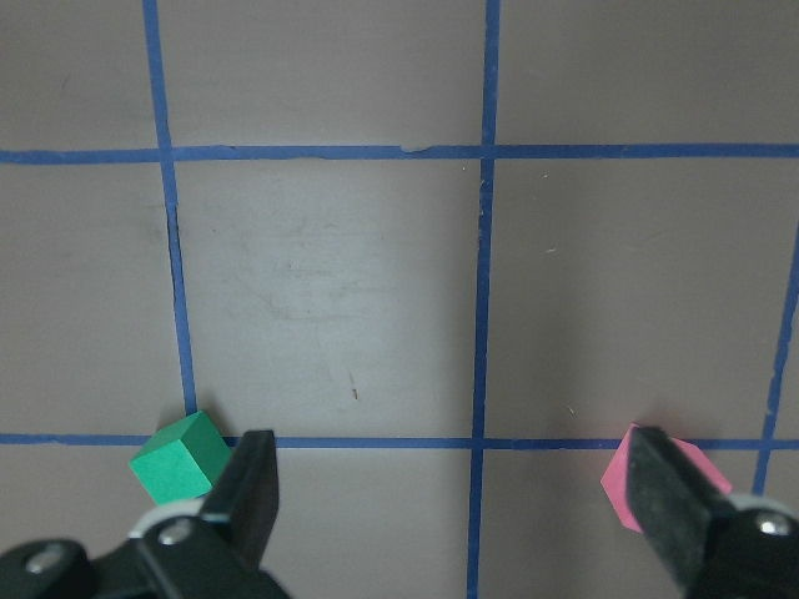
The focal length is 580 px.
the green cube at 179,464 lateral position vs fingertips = Left: 19cm.
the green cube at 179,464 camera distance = 44cm.
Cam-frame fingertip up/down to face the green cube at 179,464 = Down.
